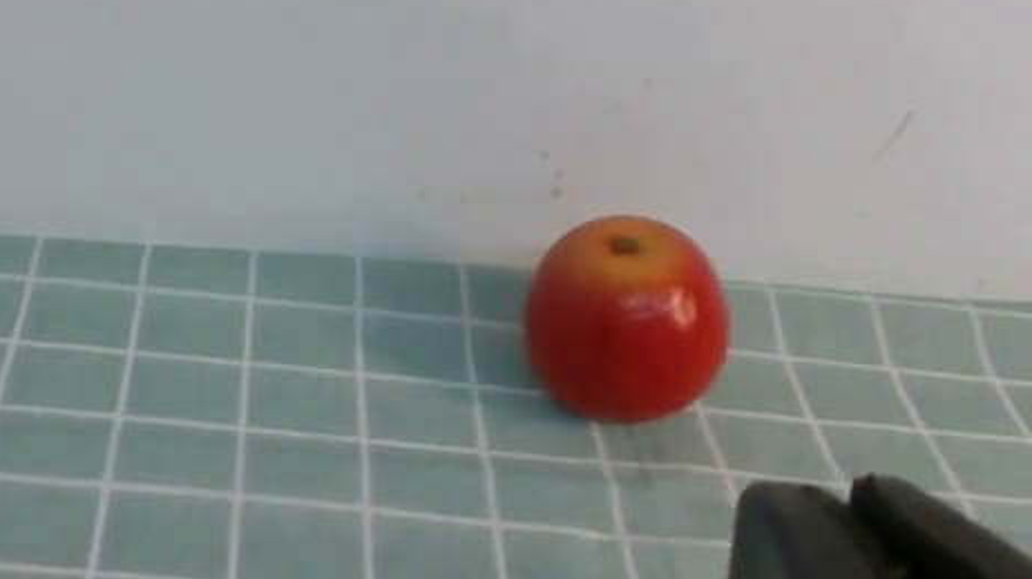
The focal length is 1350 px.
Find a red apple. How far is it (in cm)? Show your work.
Location: (626, 318)
Opposite edges: (627, 217), (627, 423)
Size in pixels = 423 − 217 = 206 px
True size ≈ 7.9 cm
Depth = focal length × true size ÷ size in pixels = 1350 × 7.9 ÷ 206 = 51.8 cm
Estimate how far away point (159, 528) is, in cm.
46.7
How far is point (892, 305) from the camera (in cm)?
62.7
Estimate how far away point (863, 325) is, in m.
0.61
